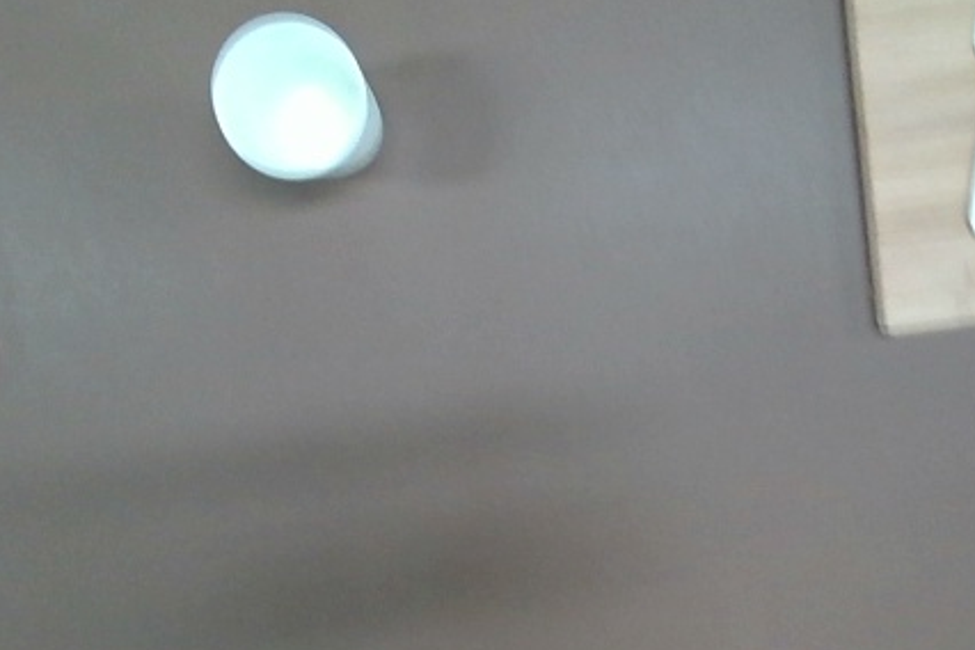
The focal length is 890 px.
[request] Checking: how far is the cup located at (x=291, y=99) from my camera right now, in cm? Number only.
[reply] 47.3
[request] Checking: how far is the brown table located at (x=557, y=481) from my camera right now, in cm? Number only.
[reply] 54.9
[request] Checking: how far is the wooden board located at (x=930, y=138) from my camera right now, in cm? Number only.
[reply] 51.6
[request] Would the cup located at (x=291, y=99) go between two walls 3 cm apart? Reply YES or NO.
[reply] NO
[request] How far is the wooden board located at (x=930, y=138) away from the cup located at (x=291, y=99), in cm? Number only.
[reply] 36.1
